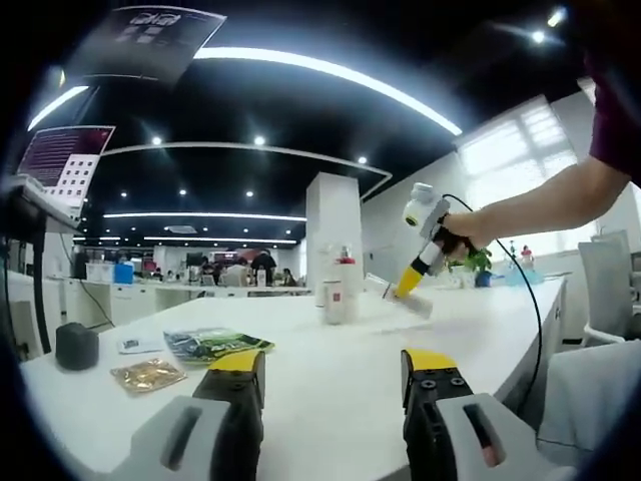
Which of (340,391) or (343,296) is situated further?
(343,296)

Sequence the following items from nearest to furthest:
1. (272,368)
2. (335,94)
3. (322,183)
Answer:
(272,368) → (335,94) → (322,183)

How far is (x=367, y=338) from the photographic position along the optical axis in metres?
0.274

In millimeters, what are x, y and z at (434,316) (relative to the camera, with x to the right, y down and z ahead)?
(212, 128, 377)

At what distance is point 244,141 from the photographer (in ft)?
8.223

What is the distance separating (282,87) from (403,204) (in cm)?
262.6

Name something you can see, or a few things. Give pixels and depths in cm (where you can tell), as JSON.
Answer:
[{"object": "dark block", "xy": [76, 345]}, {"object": "white bottle", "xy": [412, 303], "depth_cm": 31.0}, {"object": "green printed packet", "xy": [215, 344], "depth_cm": 21.6}, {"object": "table", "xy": [331, 381], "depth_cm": 14.8}, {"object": "gold packet", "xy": [146, 375]}, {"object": "standing group", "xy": [338, 292], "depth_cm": 42.2}]

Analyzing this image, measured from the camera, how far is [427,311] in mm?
302

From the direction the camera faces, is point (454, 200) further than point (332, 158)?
No

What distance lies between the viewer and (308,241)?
3479 millimetres

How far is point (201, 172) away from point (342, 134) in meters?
2.436

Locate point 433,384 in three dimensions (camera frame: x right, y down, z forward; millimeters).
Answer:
(43, 55, 68)

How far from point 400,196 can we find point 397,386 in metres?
3.746

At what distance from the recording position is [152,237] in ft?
15.420

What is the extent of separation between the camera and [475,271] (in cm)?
93.8

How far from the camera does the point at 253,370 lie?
0.084 meters

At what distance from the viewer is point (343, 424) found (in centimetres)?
8.9

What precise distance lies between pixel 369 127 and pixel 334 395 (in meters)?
2.887
